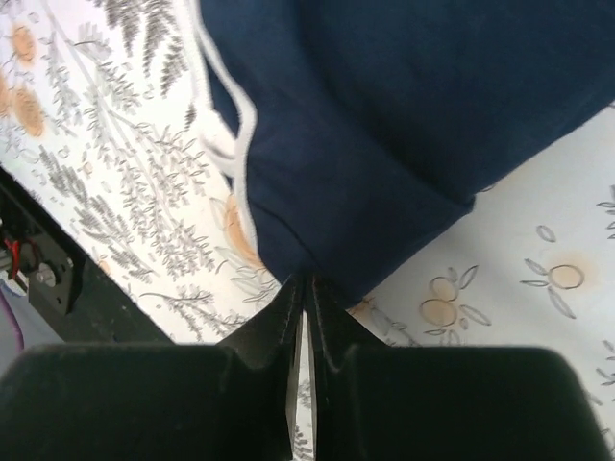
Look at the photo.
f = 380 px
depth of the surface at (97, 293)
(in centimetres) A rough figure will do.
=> 27 cm
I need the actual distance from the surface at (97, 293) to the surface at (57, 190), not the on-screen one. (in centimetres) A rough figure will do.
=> 8 cm
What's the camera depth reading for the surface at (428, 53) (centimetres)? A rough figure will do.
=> 10 cm
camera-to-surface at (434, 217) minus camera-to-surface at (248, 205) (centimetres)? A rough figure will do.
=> -4 cm
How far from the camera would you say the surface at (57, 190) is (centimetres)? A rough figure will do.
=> 24 cm
